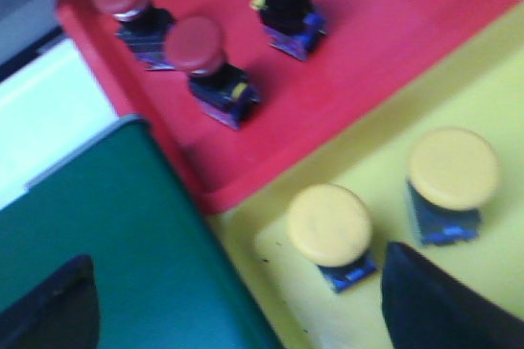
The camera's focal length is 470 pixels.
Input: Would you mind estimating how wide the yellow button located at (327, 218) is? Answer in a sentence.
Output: My estimate is 4 cm.
